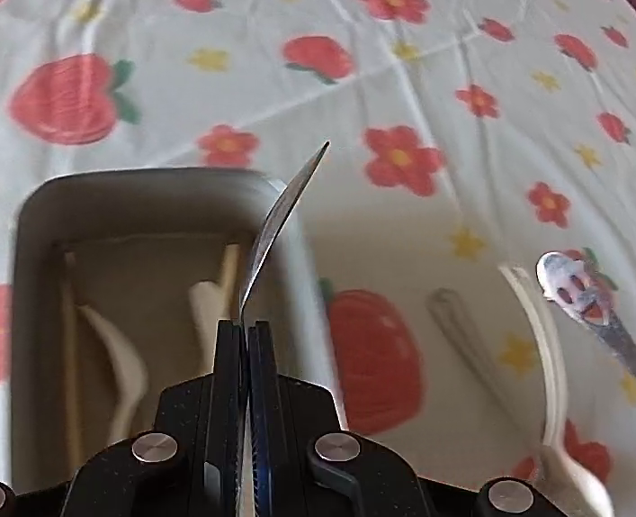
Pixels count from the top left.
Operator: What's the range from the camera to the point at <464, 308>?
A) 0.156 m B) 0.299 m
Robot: B) 0.299 m
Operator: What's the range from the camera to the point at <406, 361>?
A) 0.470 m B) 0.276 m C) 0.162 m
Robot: B) 0.276 m
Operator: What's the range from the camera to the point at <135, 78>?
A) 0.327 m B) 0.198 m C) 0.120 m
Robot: A) 0.327 m
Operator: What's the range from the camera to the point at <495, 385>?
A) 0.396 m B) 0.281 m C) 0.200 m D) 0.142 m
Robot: B) 0.281 m
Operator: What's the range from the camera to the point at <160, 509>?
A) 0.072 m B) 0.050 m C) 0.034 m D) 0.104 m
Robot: A) 0.072 m
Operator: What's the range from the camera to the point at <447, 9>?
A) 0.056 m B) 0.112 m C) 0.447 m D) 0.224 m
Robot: C) 0.447 m
